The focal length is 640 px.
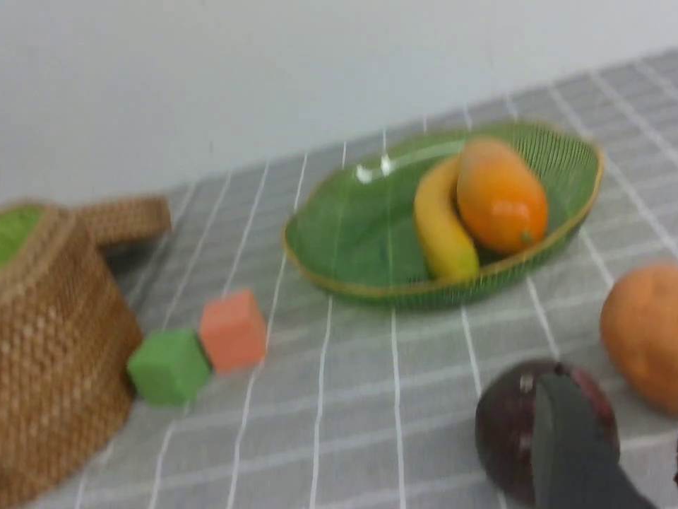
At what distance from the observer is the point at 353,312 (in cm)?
46.8

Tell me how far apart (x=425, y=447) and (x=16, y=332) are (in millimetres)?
244

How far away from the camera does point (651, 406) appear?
315 mm

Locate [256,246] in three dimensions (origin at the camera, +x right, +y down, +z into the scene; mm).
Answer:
(-78, -8, 614)

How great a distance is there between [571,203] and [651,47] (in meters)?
0.359

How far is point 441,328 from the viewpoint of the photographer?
1.377 feet

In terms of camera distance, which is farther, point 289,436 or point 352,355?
point 352,355

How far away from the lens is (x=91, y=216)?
55.6cm

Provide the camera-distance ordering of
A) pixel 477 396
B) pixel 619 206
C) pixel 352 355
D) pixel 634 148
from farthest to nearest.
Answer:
pixel 634 148 → pixel 619 206 → pixel 352 355 → pixel 477 396

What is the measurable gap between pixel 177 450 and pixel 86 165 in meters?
0.519

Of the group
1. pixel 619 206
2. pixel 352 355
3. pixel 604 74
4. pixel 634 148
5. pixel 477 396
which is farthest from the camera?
pixel 604 74

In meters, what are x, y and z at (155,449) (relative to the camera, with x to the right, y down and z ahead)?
(-0.116, 0.123, 0.412)

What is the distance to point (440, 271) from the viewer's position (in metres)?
0.443

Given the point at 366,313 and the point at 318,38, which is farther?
the point at 318,38

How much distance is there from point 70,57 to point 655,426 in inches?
27.66

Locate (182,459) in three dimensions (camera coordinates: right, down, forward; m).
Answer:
(-0.094, 0.125, 0.395)

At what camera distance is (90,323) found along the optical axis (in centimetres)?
43.9

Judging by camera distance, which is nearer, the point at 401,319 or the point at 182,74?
the point at 401,319

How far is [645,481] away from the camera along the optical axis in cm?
28.3

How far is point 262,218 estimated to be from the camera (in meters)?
0.667

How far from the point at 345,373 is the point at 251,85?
17.69 inches

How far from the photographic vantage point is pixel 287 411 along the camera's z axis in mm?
401

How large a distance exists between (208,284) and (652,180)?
381mm
